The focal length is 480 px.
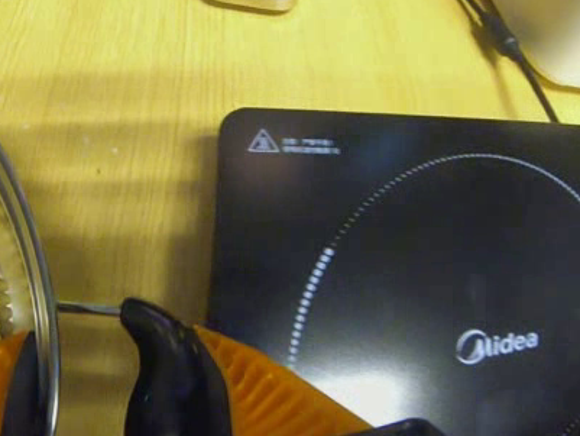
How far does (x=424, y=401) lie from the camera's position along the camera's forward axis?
19.0cm

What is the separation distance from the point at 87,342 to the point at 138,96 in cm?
17.0

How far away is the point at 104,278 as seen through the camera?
0.226 meters

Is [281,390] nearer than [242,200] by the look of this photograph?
Yes

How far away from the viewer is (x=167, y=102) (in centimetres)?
27.1

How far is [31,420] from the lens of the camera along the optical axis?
0.288 feet

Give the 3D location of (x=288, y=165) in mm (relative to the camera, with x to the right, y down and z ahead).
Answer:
(0, -26, 211)

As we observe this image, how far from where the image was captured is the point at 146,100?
0.268m

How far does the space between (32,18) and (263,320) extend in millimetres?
292

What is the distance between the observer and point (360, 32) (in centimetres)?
32.1

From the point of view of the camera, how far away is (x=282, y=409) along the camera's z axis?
4.18 inches

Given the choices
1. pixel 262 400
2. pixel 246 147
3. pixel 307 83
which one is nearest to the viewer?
pixel 262 400

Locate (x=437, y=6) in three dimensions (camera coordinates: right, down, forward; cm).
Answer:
(14.1, -18.6, 34.9)

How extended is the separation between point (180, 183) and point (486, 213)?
168mm

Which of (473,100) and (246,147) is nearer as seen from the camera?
(246,147)

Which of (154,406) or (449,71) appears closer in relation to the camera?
(154,406)

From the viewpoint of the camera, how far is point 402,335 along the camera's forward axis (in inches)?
7.76

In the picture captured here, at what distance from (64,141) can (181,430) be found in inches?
8.31

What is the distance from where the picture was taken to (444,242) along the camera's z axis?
0.215 meters

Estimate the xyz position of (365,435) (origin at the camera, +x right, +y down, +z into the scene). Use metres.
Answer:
(0.020, 0.051, 0.089)

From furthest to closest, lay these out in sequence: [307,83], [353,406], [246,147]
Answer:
[307,83]
[246,147]
[353,406]

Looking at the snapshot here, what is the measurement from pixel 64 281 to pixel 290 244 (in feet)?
0.392

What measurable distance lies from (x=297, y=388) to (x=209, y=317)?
7.2cm
